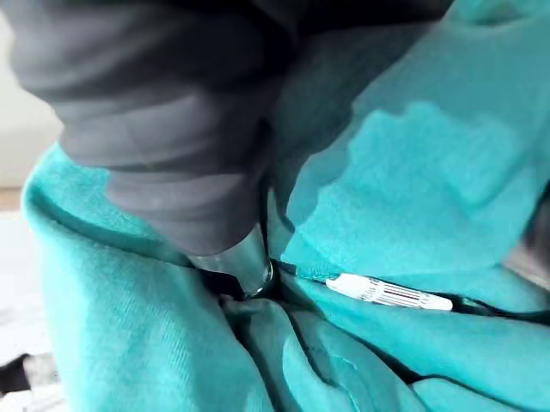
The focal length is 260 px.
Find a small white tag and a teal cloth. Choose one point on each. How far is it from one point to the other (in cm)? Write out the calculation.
Small white tag: at (362, 287), depth ≈ 8.7 cm
Teal cloth: at (411, 171), depth ≈ 7.2 cm
Gap in the image plane ≈ 3.7 cm
Depth gap = 8.7 − 7.2 = 1.5 cm
Total distance = √(gap in the image plane² + depth gap²) = √(3.7² + 1.5²) = 4.0 cm
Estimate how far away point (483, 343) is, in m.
0.078
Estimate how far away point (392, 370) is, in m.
0.091
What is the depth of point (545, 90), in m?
0.063
